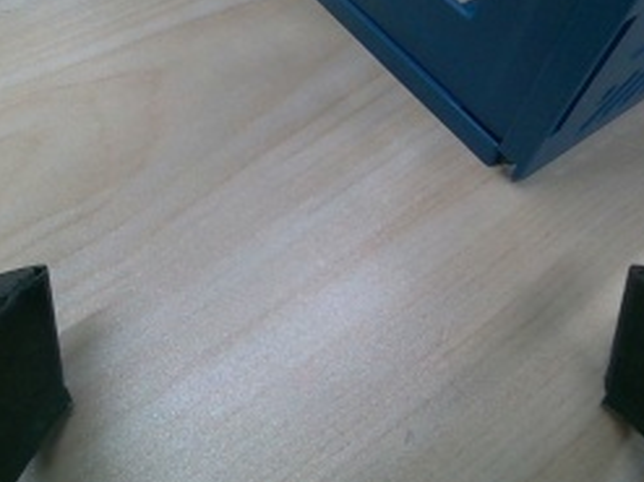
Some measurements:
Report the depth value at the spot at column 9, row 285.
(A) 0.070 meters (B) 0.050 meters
(A) 0.070 meters
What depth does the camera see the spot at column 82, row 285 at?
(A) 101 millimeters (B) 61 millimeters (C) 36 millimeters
(A) 101 millimeters
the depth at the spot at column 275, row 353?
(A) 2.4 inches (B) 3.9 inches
(B) 3.9 inches
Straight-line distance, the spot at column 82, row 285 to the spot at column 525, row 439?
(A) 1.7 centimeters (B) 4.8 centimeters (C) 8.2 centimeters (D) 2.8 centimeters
(C) 8.2 centimeters
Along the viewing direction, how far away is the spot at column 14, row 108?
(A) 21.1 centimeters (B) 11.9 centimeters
(B) 11.9 centimeters
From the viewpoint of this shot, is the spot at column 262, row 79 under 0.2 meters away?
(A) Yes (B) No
(A) Yes
